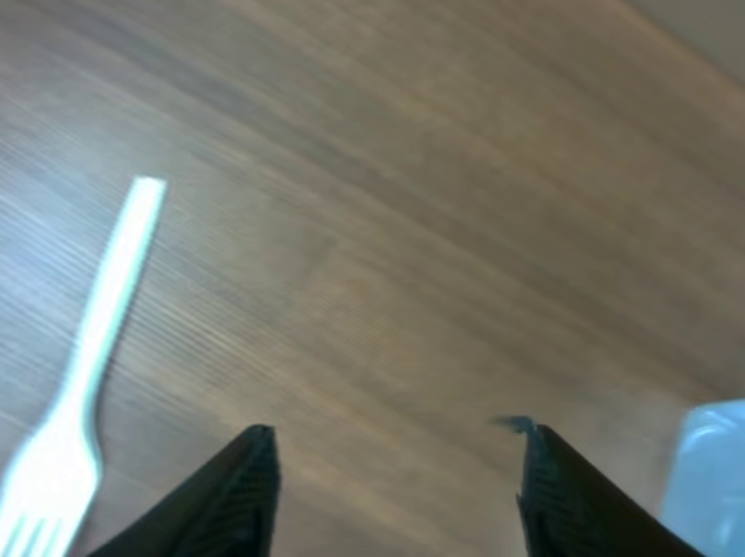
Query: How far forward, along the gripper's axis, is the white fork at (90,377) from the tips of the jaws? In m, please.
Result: 0.099 m
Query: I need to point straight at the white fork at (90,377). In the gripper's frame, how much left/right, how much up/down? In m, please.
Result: left by 0.124 m / down by 0.063 m
